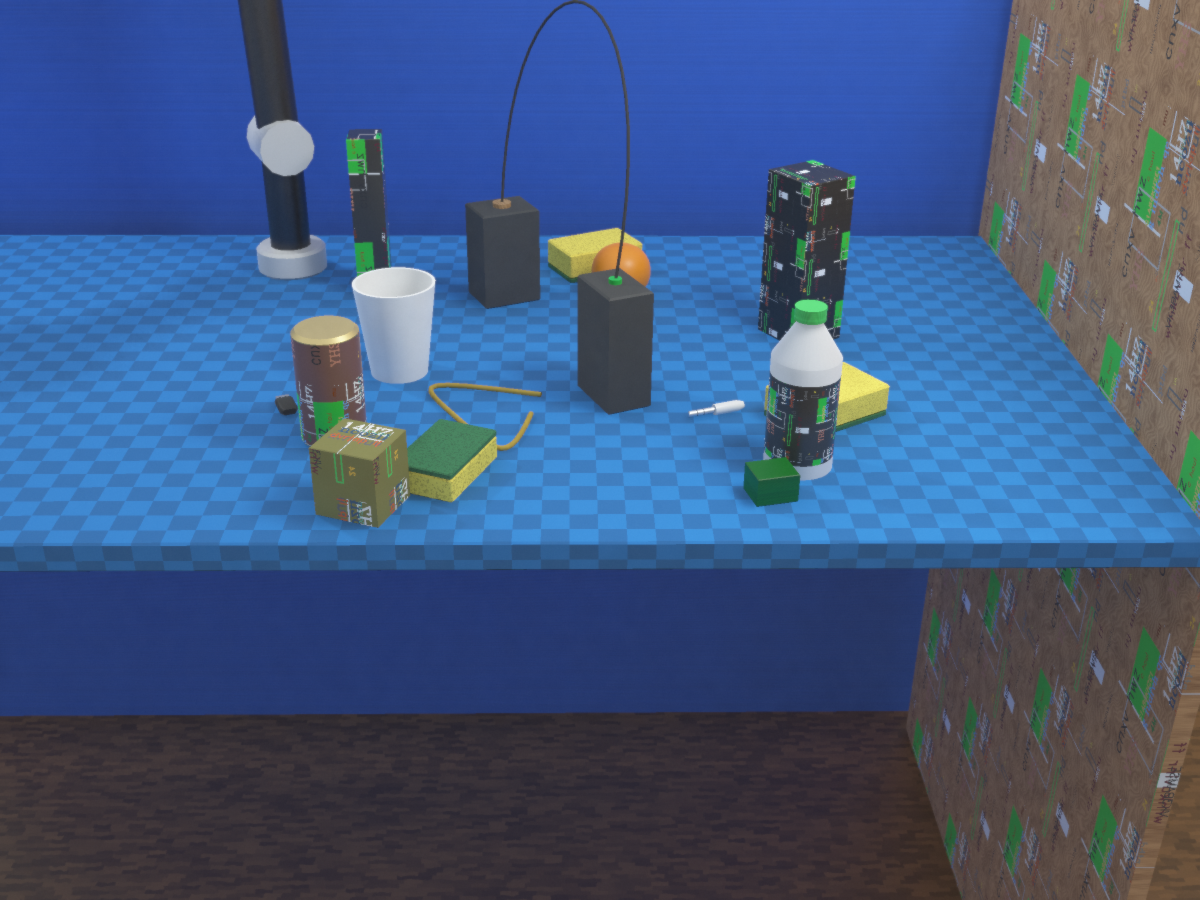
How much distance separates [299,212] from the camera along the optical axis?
1.752 metres

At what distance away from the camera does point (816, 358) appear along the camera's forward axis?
1.269 meters

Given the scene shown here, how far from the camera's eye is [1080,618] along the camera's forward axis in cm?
156.3

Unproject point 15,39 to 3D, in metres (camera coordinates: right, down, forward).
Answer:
(-0.787, -0.553, 1.845)

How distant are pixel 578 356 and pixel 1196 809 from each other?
140.5 cm

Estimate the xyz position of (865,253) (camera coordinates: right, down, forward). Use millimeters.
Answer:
(364, -269, 1876)

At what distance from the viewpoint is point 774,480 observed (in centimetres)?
126.9

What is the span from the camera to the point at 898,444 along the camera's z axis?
1.390 meters

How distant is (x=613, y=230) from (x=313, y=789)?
1056 mm

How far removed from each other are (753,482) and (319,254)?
766mm

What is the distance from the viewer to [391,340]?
57.96 inches

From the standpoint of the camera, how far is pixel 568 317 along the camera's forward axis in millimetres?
1671

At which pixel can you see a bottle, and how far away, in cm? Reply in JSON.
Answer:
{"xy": [804, 394], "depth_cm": 128.0}

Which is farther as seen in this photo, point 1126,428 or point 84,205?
point 84,205

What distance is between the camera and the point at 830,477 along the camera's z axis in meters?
1.329

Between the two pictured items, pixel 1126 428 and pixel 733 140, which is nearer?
pixel 1126 428

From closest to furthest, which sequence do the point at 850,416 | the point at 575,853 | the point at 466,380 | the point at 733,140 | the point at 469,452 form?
the point at 469,452, the point at 850,416, the point at 466,380, the point at 733,140, the point at 575,853

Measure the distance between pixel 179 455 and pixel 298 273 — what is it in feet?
1.545
